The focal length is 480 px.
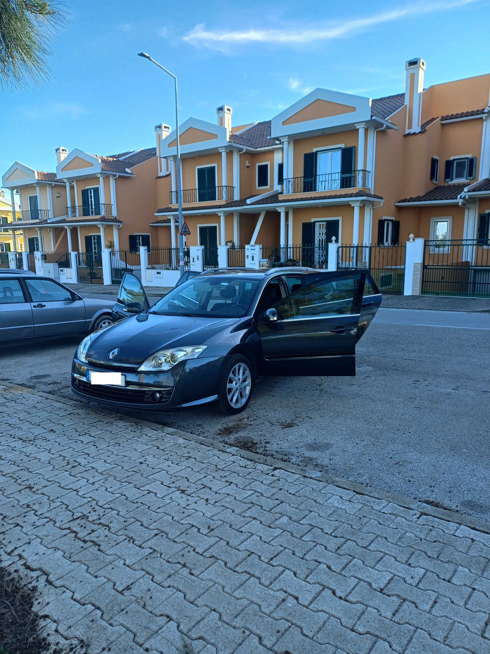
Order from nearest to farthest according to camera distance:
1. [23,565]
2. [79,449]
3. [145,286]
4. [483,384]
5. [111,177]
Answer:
[23,565] → [79,449] → [483,384] → [145,286] → [111,177]

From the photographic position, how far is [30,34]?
5.39 m

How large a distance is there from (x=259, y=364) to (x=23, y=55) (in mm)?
4405

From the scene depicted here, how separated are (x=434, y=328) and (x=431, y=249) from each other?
14.7 meters

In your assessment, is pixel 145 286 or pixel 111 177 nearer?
pixel 145 286

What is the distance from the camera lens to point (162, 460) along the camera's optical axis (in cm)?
406

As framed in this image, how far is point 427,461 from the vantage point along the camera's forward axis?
13.2 ft

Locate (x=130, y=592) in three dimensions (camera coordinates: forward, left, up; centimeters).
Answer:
(250, 60, -138)

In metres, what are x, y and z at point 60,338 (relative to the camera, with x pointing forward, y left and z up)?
(8.80, 3.37, -0.21)

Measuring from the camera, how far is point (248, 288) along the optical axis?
5.92 metres

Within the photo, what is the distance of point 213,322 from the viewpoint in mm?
5324

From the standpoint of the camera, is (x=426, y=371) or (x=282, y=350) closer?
(x=282, y=350)

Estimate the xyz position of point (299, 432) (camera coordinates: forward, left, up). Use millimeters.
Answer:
(4730, -533, -1033)

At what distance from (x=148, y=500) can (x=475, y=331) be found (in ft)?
30.7

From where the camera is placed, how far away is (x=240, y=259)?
1028 inches

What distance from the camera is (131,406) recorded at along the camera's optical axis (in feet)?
15.4

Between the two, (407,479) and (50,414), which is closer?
(407,479)

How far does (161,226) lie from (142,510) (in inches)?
1278

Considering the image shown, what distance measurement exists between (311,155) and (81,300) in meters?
17.8

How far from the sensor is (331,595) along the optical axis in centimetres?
246

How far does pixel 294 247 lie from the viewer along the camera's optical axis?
866 inches

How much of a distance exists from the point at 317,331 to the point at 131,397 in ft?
7.20

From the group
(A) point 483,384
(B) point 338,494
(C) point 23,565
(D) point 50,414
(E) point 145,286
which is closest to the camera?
(C) point 23,565
